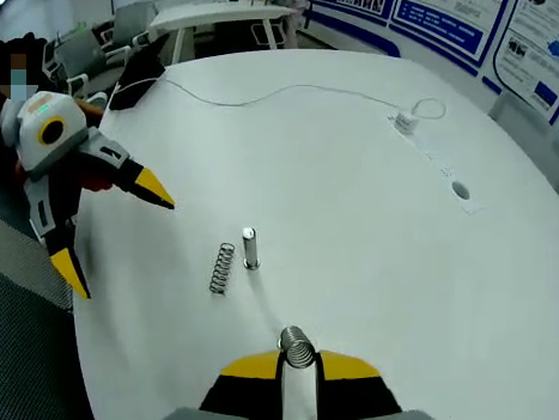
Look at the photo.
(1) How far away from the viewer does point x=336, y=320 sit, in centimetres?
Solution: 22.4 centimetres from the camera.
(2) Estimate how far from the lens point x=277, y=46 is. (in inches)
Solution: Looks like 78.8 inches.
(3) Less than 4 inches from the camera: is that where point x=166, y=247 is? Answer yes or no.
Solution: no
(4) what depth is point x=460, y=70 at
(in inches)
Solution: It's roughly 60.0 inches from the lens.
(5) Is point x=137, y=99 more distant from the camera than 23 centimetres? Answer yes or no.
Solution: yes
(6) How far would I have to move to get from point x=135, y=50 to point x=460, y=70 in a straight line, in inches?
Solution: Somewhere around 109.9 inches.
